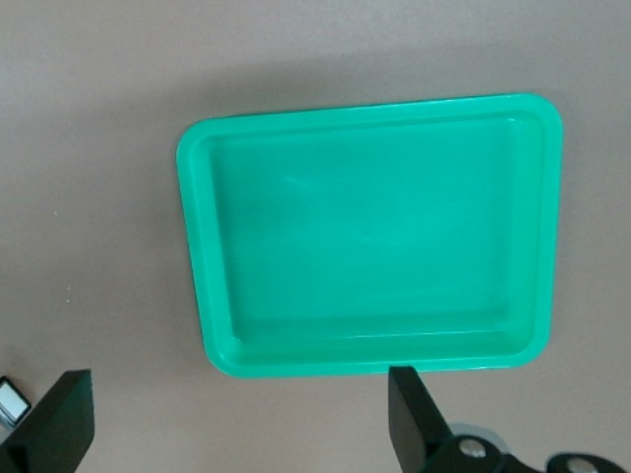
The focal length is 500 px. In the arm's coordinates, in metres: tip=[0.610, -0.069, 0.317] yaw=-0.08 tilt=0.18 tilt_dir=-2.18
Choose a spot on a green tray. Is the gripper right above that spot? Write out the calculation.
Green tray: pixel (375, 231)
Going straight down, the gripper lands at: (289, 165)
Offset right in the picture ≈ 0.081 m
Offset up in the picture ≈ -0.065 m
Picture right, in the arm's axes = (cos(yaw), sin(yaw)) = (cos(-0.08), sin(-0.08)) = (0.997, -0.080)
Picture up, in the arm's axes = (-sin(yaw), cos(yaw)) = (0.080, 0.997)
Move = offset right · picture right + offset up · picture up = 0.081 · (0.997, -0.080) + (-0.065) · (0.080, 0.997) = (0.076, -0.071) m
Goal = tip + move = (0.610, -0.069) + (0.076, -0.071) = (0.686, -0.140) m
Length of the move = √(0.076² + (-0.071)²) = 0.104 m
Lined up (within 0.02 m)? 0.104 ≥ 0.02, so no
